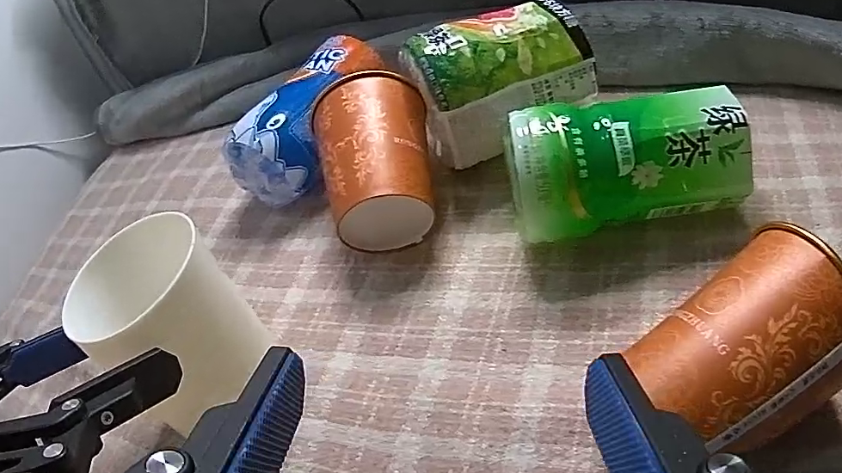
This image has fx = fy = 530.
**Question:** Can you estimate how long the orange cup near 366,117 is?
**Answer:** close to 0.103 m

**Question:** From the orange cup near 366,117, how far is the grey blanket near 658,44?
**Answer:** I'd say 0.195 m.

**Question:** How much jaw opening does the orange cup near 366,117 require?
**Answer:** About 0.056 m across.

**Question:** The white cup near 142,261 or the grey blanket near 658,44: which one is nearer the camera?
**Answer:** The nearer one is the white cup.

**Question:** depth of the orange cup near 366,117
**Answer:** Depth: 0.279 m.

